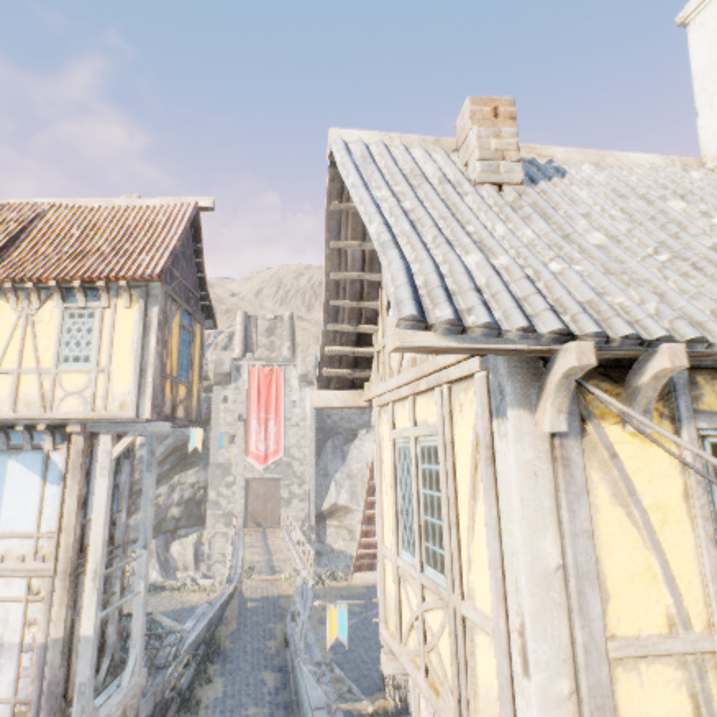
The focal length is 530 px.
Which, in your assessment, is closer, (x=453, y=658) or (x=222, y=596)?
(x=453, y=658)

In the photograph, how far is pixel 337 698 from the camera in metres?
14.1

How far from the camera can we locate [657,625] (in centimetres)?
377

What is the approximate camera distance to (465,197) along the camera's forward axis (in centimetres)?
531

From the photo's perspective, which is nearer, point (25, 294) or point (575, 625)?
point (575, 625)

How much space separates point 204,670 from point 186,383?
38.9 feet

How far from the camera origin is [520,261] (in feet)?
13.9

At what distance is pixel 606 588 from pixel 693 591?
641mm

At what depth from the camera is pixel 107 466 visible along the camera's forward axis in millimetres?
11029

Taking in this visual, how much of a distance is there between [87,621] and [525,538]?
1021 cm

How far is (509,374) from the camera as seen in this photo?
3891mm

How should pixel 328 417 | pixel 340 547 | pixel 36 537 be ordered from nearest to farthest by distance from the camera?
pixel 36 537, pixel 340 547, pixel 328 417

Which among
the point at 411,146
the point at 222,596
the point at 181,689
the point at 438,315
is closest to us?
the point at 438,315

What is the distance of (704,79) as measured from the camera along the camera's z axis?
7.12 meters

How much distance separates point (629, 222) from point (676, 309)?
1653mm

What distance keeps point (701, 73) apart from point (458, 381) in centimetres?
613

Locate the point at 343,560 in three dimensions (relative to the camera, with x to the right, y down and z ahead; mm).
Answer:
(-1327, 15851, 43359)

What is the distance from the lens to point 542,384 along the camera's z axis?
3.77m

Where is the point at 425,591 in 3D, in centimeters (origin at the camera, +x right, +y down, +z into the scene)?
(65, 230, 553)

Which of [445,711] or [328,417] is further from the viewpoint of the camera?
[328,417]

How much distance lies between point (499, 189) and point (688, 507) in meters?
3.39

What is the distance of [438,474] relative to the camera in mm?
5166

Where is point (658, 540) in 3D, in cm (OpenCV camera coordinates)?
(204, 122, 385)
